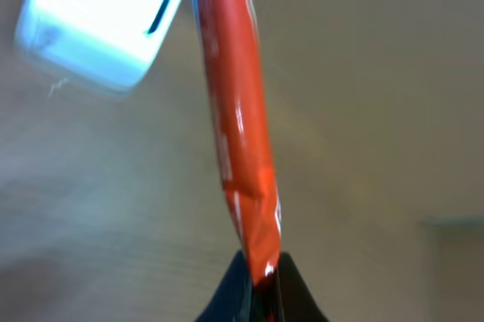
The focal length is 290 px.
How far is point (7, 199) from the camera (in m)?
0.208
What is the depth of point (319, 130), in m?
0.503
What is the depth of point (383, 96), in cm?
40.5
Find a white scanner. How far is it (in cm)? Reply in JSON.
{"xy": [90, 40], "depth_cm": 21.9}
